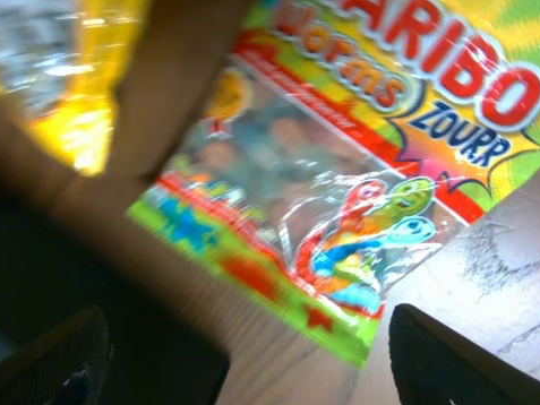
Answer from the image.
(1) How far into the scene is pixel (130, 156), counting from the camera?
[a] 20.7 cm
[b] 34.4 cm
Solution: a
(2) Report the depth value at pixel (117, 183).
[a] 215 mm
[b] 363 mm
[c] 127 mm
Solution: a
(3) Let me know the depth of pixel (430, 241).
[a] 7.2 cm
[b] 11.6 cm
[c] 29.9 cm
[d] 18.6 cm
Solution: d
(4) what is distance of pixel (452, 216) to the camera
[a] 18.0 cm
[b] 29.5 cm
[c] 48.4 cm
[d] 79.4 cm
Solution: a
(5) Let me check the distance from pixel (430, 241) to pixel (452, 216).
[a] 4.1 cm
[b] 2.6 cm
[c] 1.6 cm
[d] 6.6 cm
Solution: c
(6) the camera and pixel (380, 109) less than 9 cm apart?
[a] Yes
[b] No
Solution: b
